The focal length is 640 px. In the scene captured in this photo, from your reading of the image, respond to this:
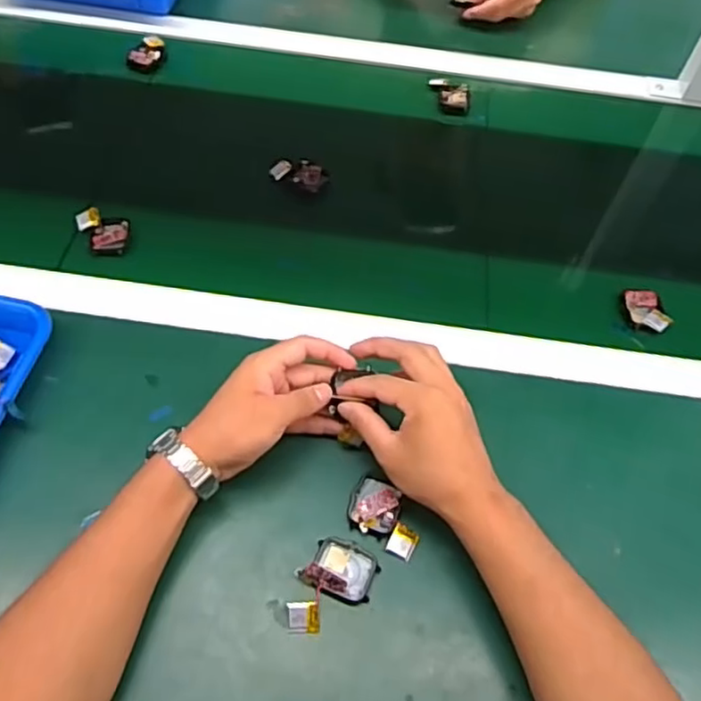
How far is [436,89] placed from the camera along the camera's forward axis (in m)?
0.78

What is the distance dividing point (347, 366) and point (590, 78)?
58.1cm

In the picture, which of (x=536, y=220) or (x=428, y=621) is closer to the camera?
(x=428, y=621)

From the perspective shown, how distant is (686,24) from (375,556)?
0.89 meters

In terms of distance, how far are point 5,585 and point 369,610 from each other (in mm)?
257

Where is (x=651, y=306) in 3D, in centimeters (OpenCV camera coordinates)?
(28.7, -4.2, 61.1)

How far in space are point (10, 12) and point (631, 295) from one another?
825 mm

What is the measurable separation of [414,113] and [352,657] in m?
0.60

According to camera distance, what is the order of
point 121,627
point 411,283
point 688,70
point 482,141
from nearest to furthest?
1. point 121,627
2. point 411,283
3. point 688,70
4. point 482,141

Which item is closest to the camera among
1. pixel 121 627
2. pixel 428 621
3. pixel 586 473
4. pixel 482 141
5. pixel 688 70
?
pixel 121 627

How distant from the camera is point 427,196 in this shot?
4.228ft

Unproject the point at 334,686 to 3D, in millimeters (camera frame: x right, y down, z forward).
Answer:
(-10, 224, 427)

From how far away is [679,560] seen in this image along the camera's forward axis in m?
0.48

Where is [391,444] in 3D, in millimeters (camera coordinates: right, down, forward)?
(29, 67, 453)

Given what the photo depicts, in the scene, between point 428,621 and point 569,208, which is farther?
point 569,208

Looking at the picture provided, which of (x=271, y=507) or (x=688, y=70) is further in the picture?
(x=688, y=70)

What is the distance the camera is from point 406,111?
77.9cm

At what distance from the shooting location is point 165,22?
2.707 feet

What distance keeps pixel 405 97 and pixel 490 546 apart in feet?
1.85

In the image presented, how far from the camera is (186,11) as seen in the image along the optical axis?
0.86 metres

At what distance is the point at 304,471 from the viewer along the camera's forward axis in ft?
1.67

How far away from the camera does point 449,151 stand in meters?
1.23

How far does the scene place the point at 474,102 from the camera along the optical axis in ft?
2.51
